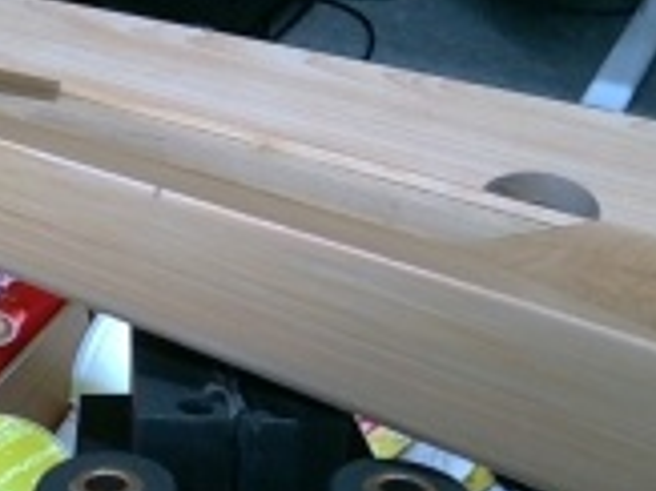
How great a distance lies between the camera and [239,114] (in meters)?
0.469

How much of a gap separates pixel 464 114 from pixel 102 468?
41.6cm

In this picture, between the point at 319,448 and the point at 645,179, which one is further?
the point at 645,179

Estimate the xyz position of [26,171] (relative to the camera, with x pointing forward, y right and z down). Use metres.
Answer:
(0.086, -0.031, -0.008)

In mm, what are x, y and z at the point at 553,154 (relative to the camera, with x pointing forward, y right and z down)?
(446, 101, -41)

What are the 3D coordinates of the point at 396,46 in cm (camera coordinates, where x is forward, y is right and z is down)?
(179.7, 11.9, -38.1)

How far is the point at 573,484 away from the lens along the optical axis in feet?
0.243

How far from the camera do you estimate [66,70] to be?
50.3 centimetres

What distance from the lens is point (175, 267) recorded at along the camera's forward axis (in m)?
0.083

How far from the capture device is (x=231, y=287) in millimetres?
81

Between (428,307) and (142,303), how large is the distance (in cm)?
2.7

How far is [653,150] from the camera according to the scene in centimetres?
44.9

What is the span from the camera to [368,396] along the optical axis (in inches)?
3.09

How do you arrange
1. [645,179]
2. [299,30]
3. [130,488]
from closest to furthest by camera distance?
1. [130,488]
2. [645,179]
3. [299,30]

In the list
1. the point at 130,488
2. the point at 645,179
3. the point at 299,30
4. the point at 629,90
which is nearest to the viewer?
the point at 130,488

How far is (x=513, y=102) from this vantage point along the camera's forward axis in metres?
0.477

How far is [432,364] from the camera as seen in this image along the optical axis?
0.251ft

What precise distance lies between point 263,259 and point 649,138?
408 millimetres

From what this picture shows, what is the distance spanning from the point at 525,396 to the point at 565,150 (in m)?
0.389

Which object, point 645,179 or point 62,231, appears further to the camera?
point 645,179

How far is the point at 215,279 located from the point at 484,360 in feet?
0.081
